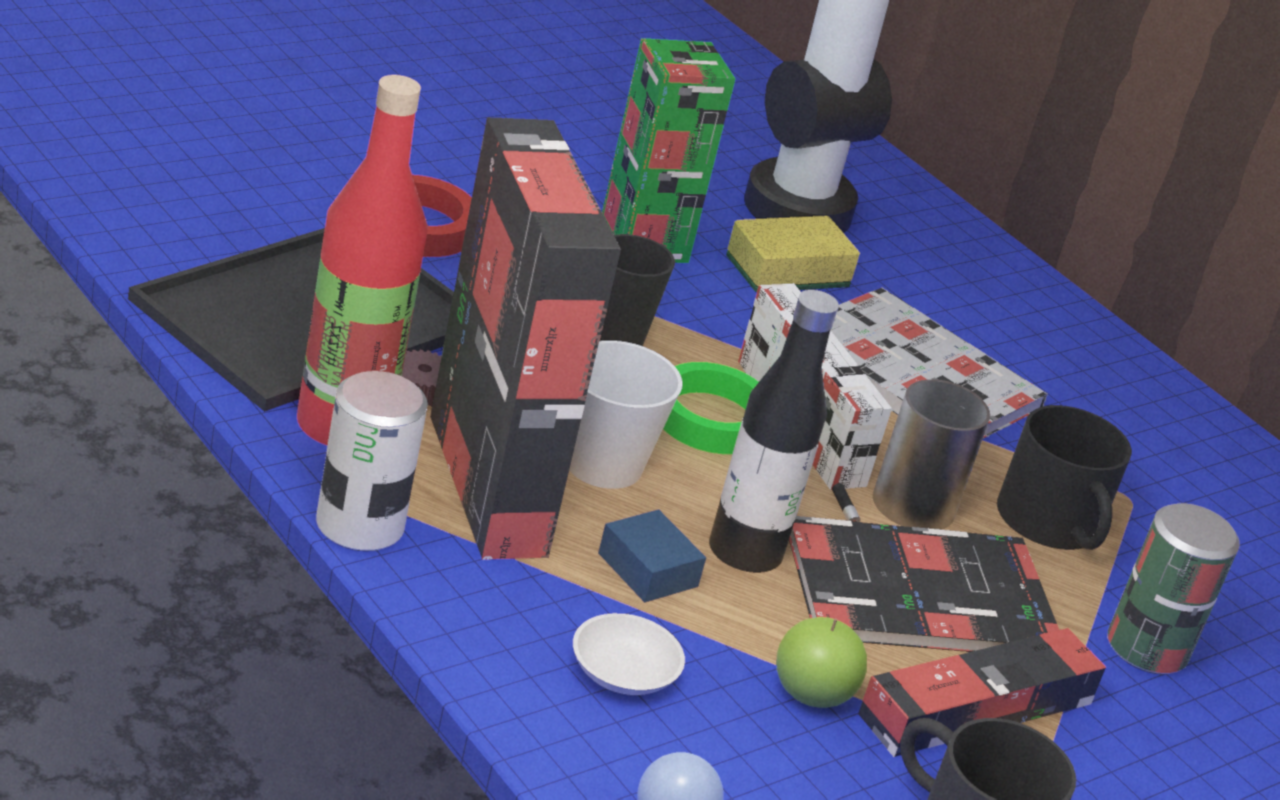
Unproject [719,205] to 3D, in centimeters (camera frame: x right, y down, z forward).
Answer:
(7.8, -19.0, 226.0)

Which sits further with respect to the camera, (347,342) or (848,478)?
(848,478)

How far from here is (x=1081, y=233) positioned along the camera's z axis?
225.6 cm

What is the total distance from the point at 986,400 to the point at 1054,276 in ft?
0.978

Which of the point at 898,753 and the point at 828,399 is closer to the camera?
the point at 898,753

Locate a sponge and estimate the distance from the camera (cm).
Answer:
(792,253), 212.9 cm

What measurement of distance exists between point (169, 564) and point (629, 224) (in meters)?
1.017

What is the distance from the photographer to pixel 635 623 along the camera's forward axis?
65.97 inches

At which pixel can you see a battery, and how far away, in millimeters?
(845, 503), 1868 millimeters

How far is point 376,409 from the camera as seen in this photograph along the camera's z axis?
164.6cm

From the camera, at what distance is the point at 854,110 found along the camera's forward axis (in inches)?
85.82

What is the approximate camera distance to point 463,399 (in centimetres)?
177.3

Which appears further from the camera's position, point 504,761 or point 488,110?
point 488,110

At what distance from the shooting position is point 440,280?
2040 mm

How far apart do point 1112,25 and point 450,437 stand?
79.5 cm

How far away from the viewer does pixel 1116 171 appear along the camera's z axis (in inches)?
86.82

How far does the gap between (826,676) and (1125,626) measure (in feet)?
0.926

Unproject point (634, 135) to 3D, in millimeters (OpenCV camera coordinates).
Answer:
(-5, -239, 2092)

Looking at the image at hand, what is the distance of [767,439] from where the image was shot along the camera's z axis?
1.716 meters
